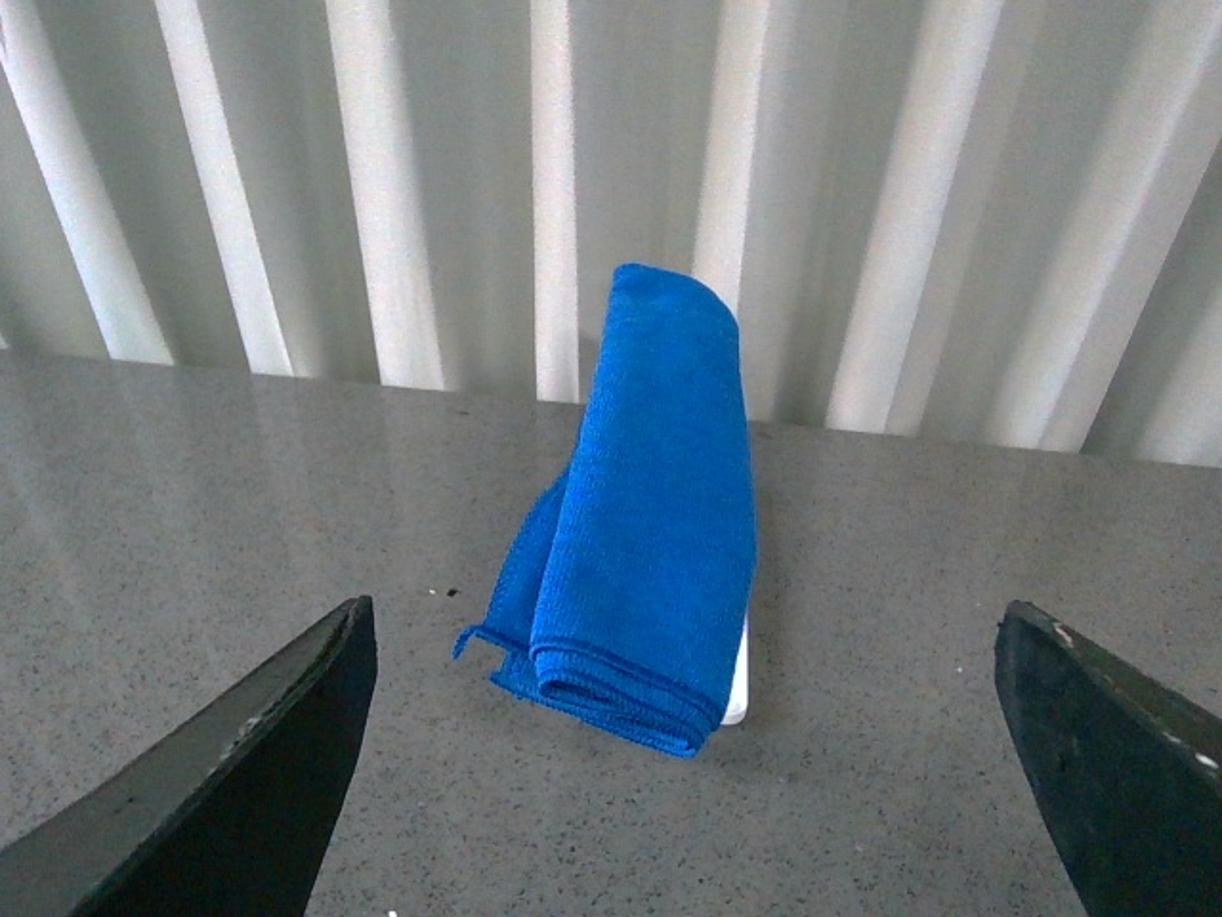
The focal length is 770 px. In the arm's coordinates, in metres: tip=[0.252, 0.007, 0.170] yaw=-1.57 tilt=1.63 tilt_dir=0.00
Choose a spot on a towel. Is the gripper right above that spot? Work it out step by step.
Towel: at (617, 606)
Spot straight below the gripper: below the image
Offset right in the image ≈ -0.001 m
Offset up in the image ≈ 0.190 m
Image right, in the arm's axes = (cos(yaw), sin(yaw)) = (cos(-1.57), sin(-1.57)) = (0.001, -1.000)
Image up, in the arm's axes = (-sin(yaw), cos(yaw)) = (1.000, 0.001)
Move = offset right × image right + offset up × image up = -0.001 × (0.001, -1.000) + 0.190 × (1.000, 0.001) = (0.190, 0.001) m
Goal = tip + move = (0.252, 0.007) + (0.190, 0.001) = (0.442, 0.008) m
Distance to move = √(0.190² + 0.001²) = 0.190 m
Lined up (within 0.02 m)? 0.190 ≥ 0.02, so no
